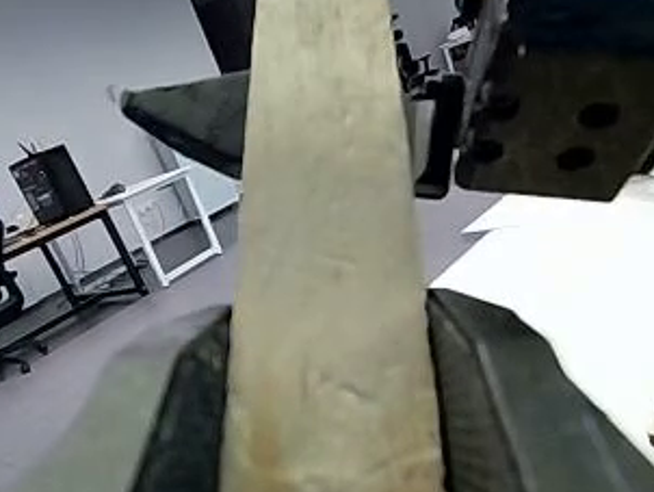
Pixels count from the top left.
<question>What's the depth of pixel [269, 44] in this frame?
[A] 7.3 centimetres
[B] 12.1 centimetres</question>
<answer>B</answer>
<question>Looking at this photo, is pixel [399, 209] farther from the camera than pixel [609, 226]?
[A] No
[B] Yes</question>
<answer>A</answer>
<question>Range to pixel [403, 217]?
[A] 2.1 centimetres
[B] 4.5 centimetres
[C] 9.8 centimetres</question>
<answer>C</answer>
